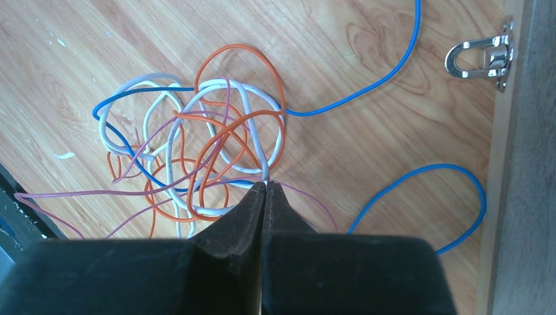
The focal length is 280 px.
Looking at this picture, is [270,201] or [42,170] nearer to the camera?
[270,201]

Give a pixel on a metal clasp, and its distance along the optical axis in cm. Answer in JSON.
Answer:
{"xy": [482, 58], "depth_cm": 11.1}

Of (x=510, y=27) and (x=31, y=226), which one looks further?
(x=31, y=226)

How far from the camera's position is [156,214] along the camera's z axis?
9.28 inches

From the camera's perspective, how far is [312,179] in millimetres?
163

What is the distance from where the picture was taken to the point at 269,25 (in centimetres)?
14.2

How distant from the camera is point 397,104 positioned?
13.1 centimetres

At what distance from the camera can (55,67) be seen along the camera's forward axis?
225 mm

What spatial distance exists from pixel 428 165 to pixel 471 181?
0.019 metres

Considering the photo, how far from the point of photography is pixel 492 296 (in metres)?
0.120

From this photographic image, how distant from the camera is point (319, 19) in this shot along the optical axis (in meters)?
0.132

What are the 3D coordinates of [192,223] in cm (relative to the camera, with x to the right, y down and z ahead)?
(-6.4, 5.2, 21.7)

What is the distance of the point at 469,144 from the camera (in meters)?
0.124

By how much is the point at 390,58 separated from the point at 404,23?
0.015m

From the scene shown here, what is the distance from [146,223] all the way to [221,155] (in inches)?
4.69

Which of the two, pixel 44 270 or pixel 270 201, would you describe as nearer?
pixel 44 270

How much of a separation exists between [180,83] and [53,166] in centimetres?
19.9

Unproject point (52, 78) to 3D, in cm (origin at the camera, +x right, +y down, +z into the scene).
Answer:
(-18.6, -6.4, 23.1)
